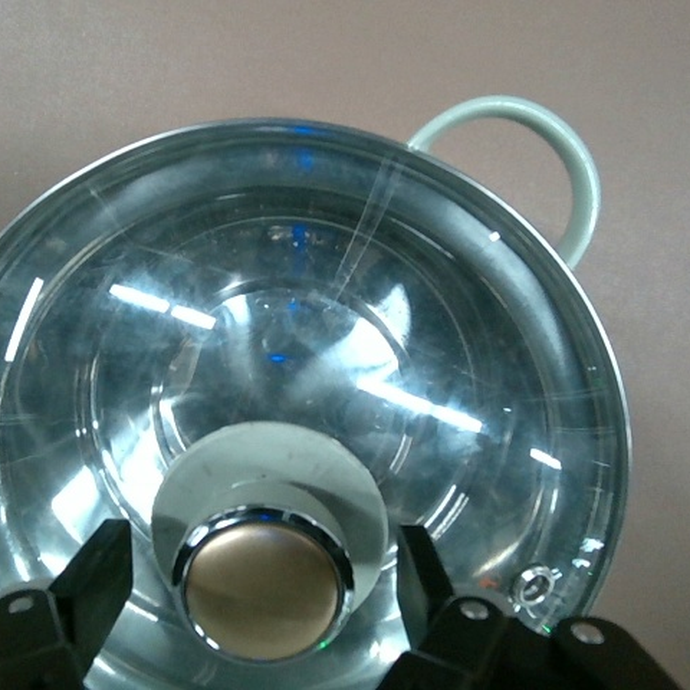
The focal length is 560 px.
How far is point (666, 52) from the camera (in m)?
0.283
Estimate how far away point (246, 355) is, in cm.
26.4
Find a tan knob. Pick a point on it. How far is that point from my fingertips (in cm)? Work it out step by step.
Where the fingertips would meet: at (264, 561), depth: about 16.4 cm
Tan knob: at (263, 580), depth: about 12.8 cm
Ahead = object depth - fingertip depth = 12.8 - 16.4 = -3.6 cm
Right of the fingertips: about 0.2 cm
Down from the fingertips: about -1.0 cm
Total distance = sqrt(ahead^2 + right^2 + down^2) = sqrt((-3.6)^2 + 0.2^2 + (-1.0)^2) = 3.7 cm
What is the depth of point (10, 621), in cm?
10.4
